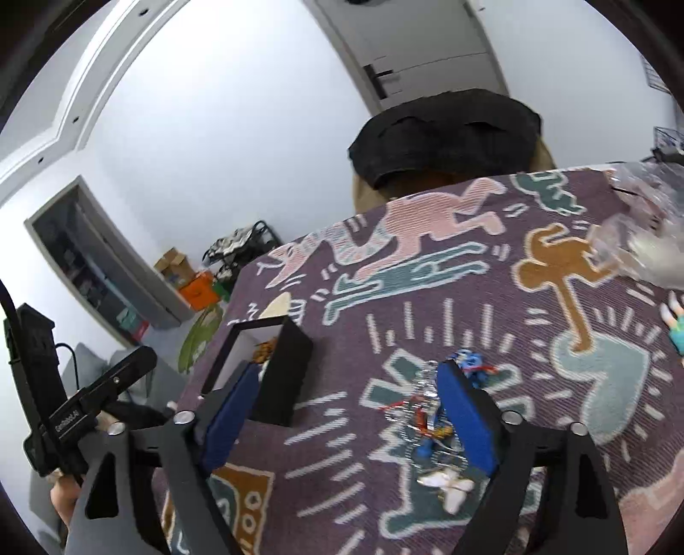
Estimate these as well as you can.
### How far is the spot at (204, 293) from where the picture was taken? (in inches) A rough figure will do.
92 in

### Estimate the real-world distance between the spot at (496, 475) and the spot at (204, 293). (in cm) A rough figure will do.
271 cm

